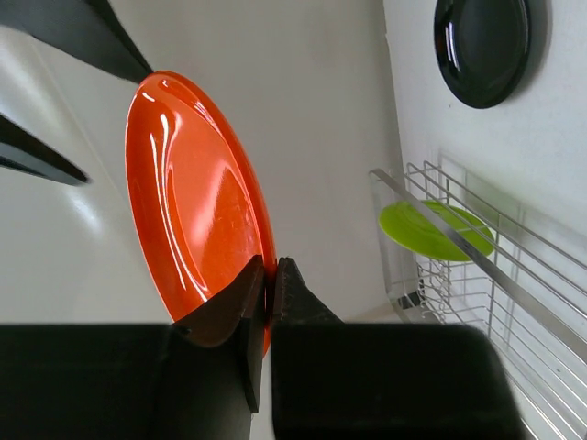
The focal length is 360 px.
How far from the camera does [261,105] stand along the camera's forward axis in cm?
61.9

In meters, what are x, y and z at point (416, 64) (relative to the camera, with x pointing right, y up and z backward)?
(0.195, 0.238, -0.535)

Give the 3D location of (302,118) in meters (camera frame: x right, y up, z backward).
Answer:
(0.028, 0.188, -0.645)

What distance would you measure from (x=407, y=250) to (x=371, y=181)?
214 mm

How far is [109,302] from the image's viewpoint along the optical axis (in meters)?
0.732

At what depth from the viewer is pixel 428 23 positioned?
1.552 ft

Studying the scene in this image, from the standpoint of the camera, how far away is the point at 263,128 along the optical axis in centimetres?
63.8

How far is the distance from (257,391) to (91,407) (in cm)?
7.9

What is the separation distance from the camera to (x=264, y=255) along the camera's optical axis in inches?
5.05

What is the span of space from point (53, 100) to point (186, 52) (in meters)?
0.214

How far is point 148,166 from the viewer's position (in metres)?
0.218

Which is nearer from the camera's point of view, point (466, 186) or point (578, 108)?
point (578, 108)

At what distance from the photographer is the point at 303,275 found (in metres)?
0.811

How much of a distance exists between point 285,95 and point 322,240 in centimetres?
31.2

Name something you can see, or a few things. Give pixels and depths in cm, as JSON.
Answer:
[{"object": "green plate", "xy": [433, 231], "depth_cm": 44.4}, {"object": "orange plate", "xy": [193, 211], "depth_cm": 20.9}, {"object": "black plate", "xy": [481, 46], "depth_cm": 38.9}]

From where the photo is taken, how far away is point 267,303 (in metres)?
0.132

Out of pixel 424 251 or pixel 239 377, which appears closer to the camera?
pixel 239 377

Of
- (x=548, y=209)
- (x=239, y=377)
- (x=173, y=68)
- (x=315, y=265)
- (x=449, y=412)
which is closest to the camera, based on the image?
(x=449, y=412)
